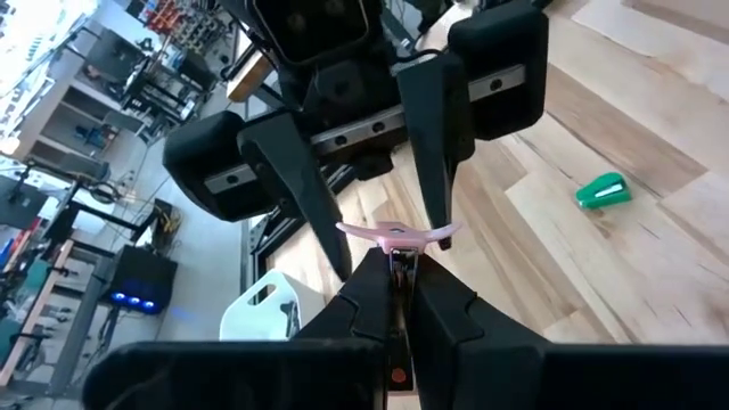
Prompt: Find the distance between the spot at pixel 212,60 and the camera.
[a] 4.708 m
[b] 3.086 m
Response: a

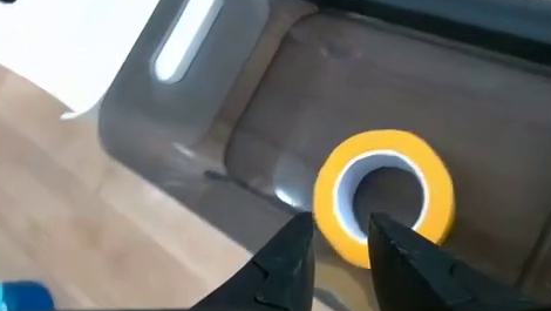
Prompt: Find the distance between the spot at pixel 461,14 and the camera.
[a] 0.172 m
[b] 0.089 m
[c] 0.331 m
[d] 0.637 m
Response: a

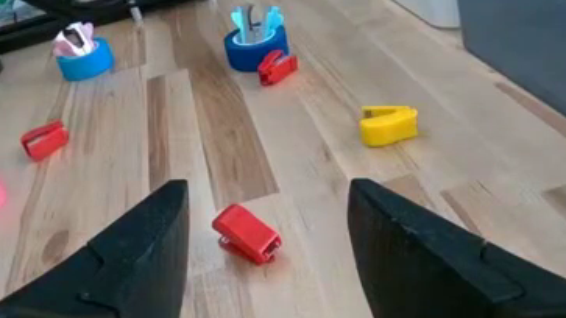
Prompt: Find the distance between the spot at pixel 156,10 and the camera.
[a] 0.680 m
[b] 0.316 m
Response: a

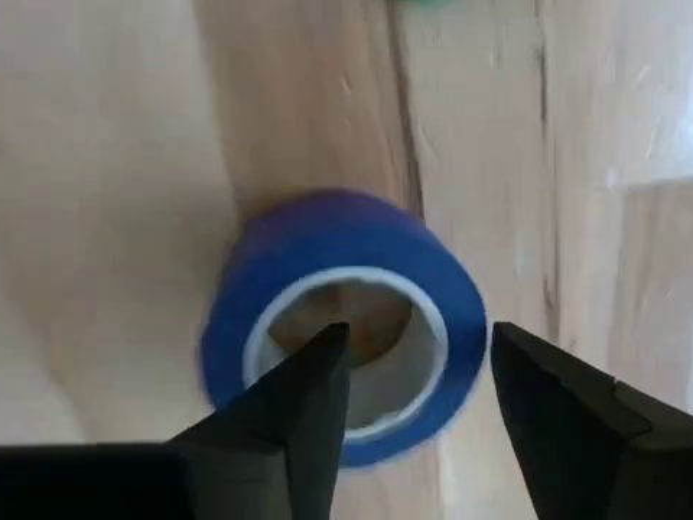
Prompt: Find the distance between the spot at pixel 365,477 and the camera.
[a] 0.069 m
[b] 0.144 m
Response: b

